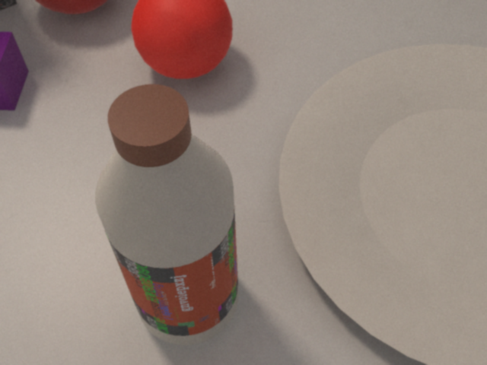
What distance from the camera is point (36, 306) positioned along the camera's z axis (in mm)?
360

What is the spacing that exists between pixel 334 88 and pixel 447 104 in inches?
3.25

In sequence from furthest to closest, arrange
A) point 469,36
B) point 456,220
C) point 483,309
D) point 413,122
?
point 469,36 → point 413,122 → point 456,220 → point 483,309

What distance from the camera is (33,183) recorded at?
0.409m

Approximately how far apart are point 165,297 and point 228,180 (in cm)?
6.9

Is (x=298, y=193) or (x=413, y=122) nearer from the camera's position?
(x=298, y=193)

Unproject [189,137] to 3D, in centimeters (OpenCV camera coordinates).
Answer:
(-2.1, -1.7, 23.1)

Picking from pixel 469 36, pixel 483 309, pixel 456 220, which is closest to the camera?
pixel 483 309

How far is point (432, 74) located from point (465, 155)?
0.229 feet

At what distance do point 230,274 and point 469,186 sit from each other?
0.185 m

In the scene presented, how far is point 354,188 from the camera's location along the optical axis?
1.305 feet

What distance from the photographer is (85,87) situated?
18.00 inches

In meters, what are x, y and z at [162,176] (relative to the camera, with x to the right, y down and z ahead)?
(-0.031, -0.002, 0.235)

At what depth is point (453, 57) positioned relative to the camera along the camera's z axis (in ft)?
1.479

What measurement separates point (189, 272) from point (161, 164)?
0.064 metres

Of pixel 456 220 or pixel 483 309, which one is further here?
pixel 456 220

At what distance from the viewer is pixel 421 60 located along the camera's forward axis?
45.0cm

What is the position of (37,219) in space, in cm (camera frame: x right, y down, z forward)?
(-13.3, 2.4, 39.4)

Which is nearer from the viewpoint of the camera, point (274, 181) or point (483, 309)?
point (483, 309)

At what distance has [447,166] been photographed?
16.07 inches

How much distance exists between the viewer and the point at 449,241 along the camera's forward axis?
376 millimetres

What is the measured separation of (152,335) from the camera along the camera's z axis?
34.9 cm

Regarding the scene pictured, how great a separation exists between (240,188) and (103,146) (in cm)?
10.2
